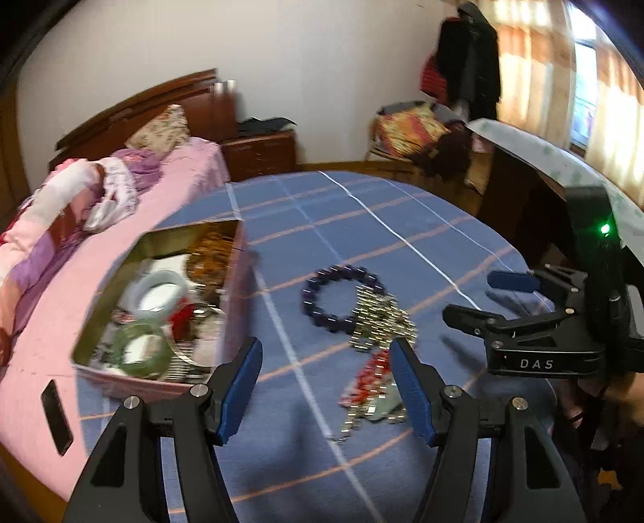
The scene depth at the point at (269,96) is 61.9 inches.
The distance between the lens and the point at (267,337) is 8.1 inches.
From the camera's viewpoint, the closer of the point at (343,212) and the point at (300,188) is the point at (343,212).
For the point at (207,297) versus the point at (353,381), closer to the camera is the point at (353,381).
The z-distance from the camera to the point at (239,243) is 9.2 inches.
The segment joining the point at (267,337) and the point at (343,212) has a length of 8.8 inches.
Measured point to point, the point at (353,381) and the point at (207,297) are 5.7 inches apart.
